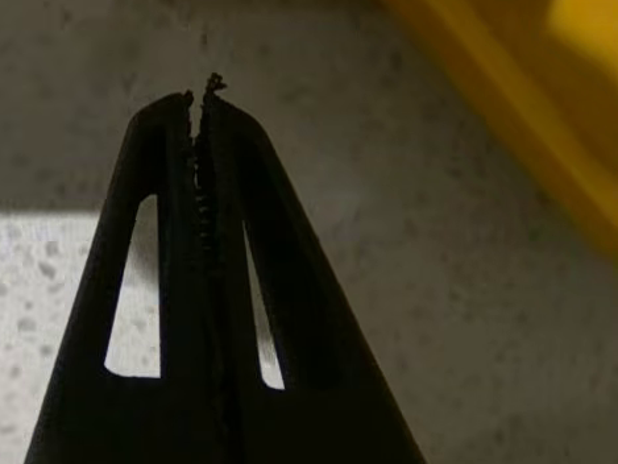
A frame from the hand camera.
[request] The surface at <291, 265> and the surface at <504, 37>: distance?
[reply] approximately 9.2 centimetres
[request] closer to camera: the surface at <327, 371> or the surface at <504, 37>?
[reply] the surface at <327, 371>
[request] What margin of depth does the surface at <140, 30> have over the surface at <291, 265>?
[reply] approximately 5.7 centimetres
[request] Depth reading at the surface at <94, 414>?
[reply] approximately 8.0 centimetres
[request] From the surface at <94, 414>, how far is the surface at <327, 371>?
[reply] approximately 2.5 centimetres
